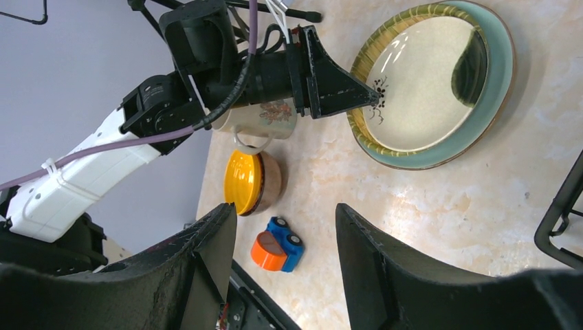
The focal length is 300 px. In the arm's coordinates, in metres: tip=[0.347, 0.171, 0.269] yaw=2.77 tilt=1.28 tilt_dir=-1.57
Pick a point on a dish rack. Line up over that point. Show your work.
Dish rack: pixel (562, 210)
Spot straight below the gripper: (473, 224)
Offset right in the picture ≈ 0.078 m
Offset up in the picture ≈ 0.007 m
Picture right, in the arm's axes = (cos(yaw), sin(yaw)) = (cos(2.77), sin(2.77)) = (-0.932, 0.363)
Picture up, in the arm's axes = (-sin(yaw), cos(yaw)) = (-0.363, -0.932)
Move = offset right × picture right + offset up × picture up = 0.078 × (-0.932, 0.363) + 0.007 × (-0.363, -0.932) = (-0.075, 0.022) m
Target = tip + move = (0.347, 0.171) + (-0.075, 0.022) = (0.272, 0.193) m
Length of the move = √((-0.075)² + 0.022²) = 0.078 m
Already lined up (within 0.02 m)? 0.078 ≥ 0.02, so no
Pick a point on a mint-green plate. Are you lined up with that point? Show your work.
Mint-green plate: pixel (436, 156)
Spot straight below the gripper: (473, 224)
Offset right in the picture ≈ -0.020 m
Offset up in the picture ≈ 0.074 m
Picture right, in the arm's axes = (cos(yaw), sin(yaw)) = (cos(2.77), sin(2.77)) = (-0.932, 0.363)
Picture up, in the arm's axes = (-sin(yaw), cos(yaw)) = (-0.363, -0.932)
Move = offset right × picture right + offset up × picture up = -0.020 × (-0.932, 0.363) + 0.074 × (-0.363, -0.932) = (-0.008, -0.076) m
Target = tip + move = (0.347, 0.171) + (-0.008, -0.076) = (0.339, 0.095) m
Length of the move = √((-0.008)² + (-0.076)²) = 0.076 m
Lined up (within 0.02 m)? 0.076 ≥ 0.02, so no
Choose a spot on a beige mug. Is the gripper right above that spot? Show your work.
Beige mug: pixel (266, 119)
Spot straight below the gripper: (473, 224)
Offset right in the picture ≈ -0.276 m
Offset up in the picture ≈ 0.183 m
Picture right, in the arm's axes = (cos(yaw), sin(yaw)) = (cos(2.77), sin(2.77)) = (-0.932, 0.363)
Picture up, in the arm's axes = (-sin(yaw), cos(yaw)) = (-0.363, -0.932)
Move = offset right × picture right + offset up × picture up = -0.276 × (-0.932, 0.363) + 0.183 × (-0.363, -0.932) = (0.191, -0.271) m
Target = tip + move = (0.347, 0.171) + (0.191, -0.271) = (0.538, -0.100) m
Length of the move = √(0.191² + (-0.271)²) = 0.332 m
Lined up (within 0.02 m)? 0.332 ≥ 0.02, so no
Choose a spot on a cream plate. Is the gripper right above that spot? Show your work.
Cream plate: pixel (427, 71)
Spot straight below the gripper: (473, 224)
Offset right in the picture ≈ -0.014 m
Offset up in the picture ≈ 0.172 m
Picture right, in the arm's axes = (cos(yaw), sin(yaw)) = (cos(2.77), sin(2.77)) = (-0.932, 0.363)
Picture up, in the arm's axes = (-sin(yaw), cos(yaw)) = (-0.363, -0.932)
Move = offset right × picture right + offset up × picture up = -0.014 × (-0.932, 0.363) + 0.172 × (-0.363, -0.932) = (-0.049, -0.165) m
Target = tip + move = (0.347, 0.171) + (-0.049, -0.165) = (0.298, 0.006) m
Length of the move = √((-0.049)² + (-0.165)²) = 0.172 m
Lined up (within 0.02 m)? 0.172 ≥ 0.02, so no
